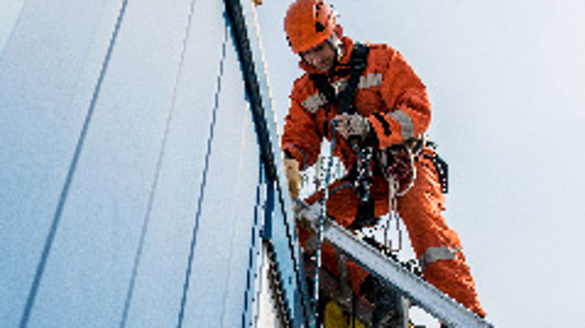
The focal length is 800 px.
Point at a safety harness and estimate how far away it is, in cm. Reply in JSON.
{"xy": [373, 155], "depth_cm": 358.1}
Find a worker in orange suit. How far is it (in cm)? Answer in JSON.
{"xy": [370, 145], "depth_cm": 357.0}
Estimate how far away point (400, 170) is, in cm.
346.9
